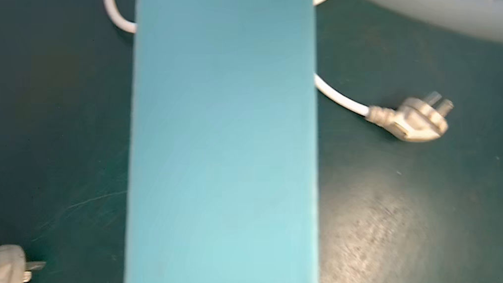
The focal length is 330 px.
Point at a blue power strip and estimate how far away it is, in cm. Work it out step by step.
Pixel: (222, 94)
Opposite edges: (133, 82), (313, 82)
Size in the image = 313 − 133 = 180 px
Real size ≈ 3.6 cm
Distance from the camera = focal length × real size / size in the image = 330 × 3.6 / 180 = 6.6 cm
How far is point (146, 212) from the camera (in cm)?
6.4
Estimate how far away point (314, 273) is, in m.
0.06
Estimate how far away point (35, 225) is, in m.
0.22
